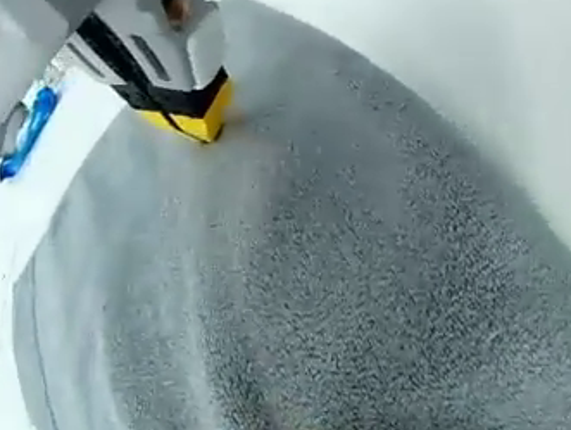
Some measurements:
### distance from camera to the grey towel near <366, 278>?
around 11.8 cm

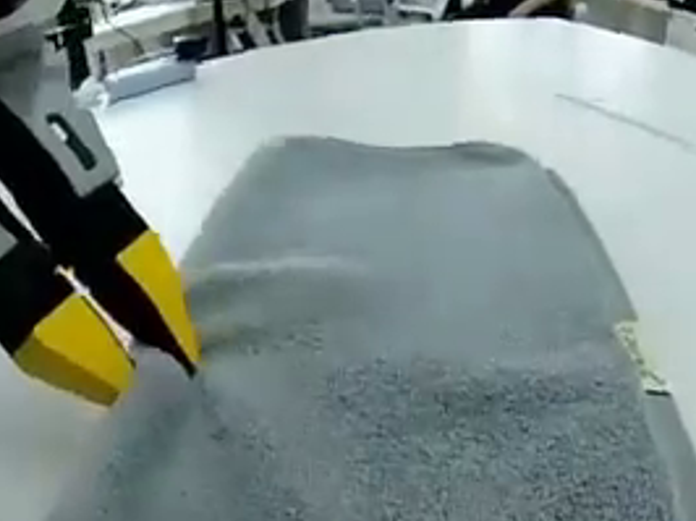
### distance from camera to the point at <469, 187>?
around 30.7 cm

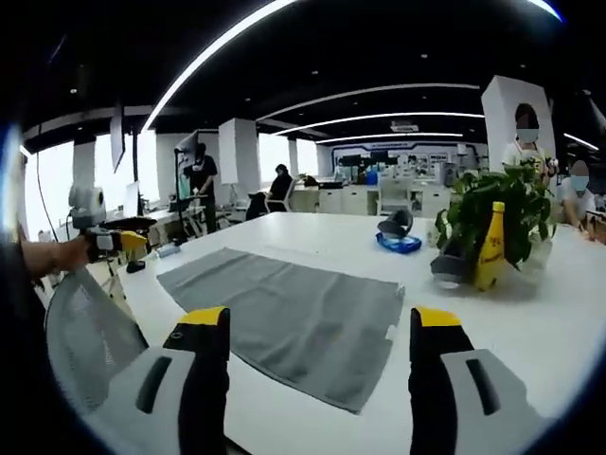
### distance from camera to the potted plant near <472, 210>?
around 37.0 cm

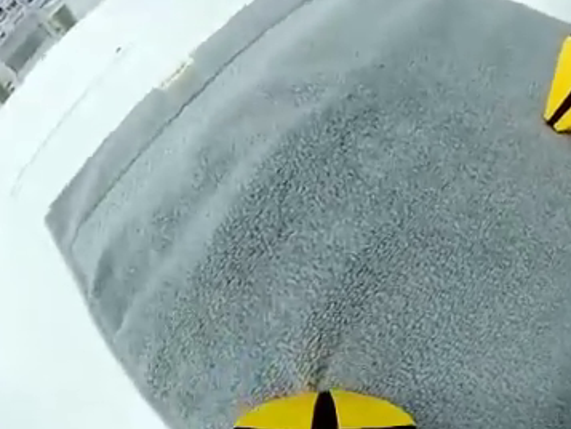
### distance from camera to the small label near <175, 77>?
around 27.0 cm

